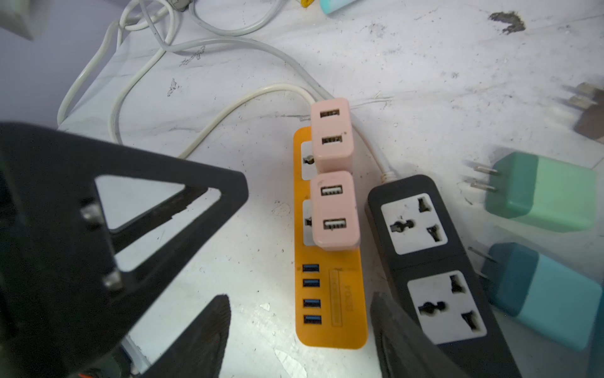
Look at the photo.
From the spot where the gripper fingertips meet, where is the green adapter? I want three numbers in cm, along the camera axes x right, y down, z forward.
(16.1, -4.5, 4.5)
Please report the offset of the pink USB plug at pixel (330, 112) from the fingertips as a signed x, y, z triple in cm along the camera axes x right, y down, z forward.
(2.2, -9.3, 4.5)
